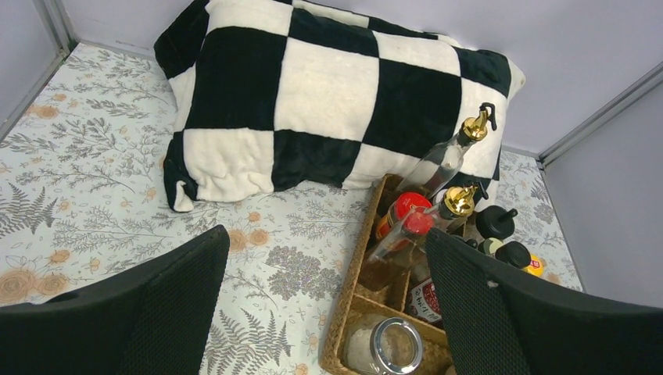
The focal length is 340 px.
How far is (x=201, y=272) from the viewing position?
0.381ft

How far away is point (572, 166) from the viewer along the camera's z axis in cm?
86.1

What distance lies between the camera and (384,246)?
0.485 meters

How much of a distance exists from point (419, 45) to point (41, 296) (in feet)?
2.232

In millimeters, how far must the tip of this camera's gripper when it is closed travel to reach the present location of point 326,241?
447

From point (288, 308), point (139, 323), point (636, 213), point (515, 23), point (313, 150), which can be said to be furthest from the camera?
point (636, 213)

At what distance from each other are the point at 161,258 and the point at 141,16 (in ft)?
2.345

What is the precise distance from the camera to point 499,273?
9.2 cm

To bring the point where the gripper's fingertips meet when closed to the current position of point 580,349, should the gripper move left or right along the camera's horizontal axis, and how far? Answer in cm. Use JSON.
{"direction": "right", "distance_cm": 4.6}

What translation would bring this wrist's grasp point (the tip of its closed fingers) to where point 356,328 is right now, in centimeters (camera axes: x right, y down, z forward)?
(3.6, 17.4, 32.2)

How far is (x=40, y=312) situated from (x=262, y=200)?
55.0 centimetres

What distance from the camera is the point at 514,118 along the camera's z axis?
2.738 feet

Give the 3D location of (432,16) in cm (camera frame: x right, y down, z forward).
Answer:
(19.1, -33.5, 64.1)

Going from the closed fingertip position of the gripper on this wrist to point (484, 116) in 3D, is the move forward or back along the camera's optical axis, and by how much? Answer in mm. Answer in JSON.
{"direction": "forward", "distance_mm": 282}

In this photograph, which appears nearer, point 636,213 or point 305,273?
point 305,273

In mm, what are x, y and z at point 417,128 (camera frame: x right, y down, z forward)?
(139, -103, 553)

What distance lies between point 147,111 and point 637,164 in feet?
3.320

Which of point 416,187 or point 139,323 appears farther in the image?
point 416,187

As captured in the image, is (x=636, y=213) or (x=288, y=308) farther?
(x=636, y=213)

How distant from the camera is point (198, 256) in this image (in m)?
0.114

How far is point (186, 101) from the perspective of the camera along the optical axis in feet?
1.763

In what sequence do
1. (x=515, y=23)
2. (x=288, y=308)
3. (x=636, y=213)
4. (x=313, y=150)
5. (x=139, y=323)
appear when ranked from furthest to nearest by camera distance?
(x=636, y=213) > (x=515, y=23) > (x=313, y=150) > (x=288, y=308) > (x=139, y=323)

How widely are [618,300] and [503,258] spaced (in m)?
0.556

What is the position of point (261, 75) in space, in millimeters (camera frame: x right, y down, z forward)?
(-108, -174, 505)

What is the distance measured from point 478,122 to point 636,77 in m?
0.566

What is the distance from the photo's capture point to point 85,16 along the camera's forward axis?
2.104 feet

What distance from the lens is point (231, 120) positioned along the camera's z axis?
1.655 feet
